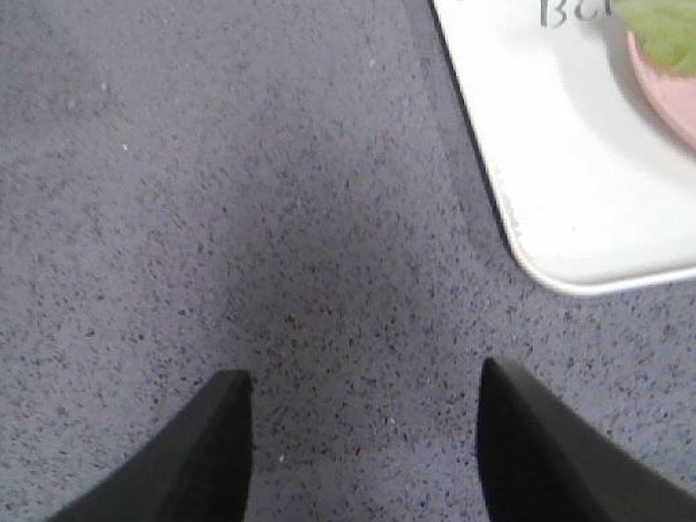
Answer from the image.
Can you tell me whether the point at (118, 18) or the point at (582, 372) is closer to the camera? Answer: The point at (582, 372)
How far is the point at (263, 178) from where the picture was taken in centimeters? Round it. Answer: 37 cm
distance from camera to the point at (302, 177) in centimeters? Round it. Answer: 37 cm
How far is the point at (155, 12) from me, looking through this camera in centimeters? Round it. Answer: 44 cm
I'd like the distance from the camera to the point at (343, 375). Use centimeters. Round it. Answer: 31 cm
